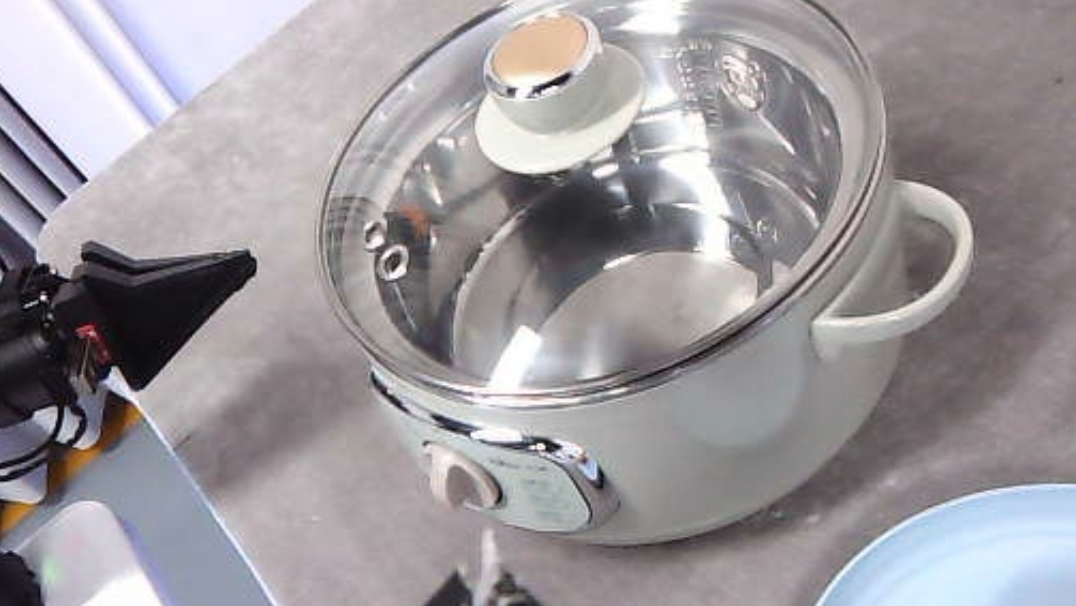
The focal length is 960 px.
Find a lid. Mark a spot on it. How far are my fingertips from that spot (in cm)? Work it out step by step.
Where the fingertips would meet: at (482, 592), depth ≈ 13.4 cm
Lid: at (606, 253), depth ≈ 51.8 cm
Forward = object depth - fingertip depth = 51.8 - 13.4 = 38.4 cm
Right of the fingertips ≈ 6.6 cm
Down from the fingertips ≈ -10.8 cm
Distance = √(forward² + right² + down²) = √(38.4² + 6.6² + (-10.8)²) = 40.4 cm
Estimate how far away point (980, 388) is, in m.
0.432
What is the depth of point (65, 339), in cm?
44.5
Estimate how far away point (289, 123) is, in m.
0.749
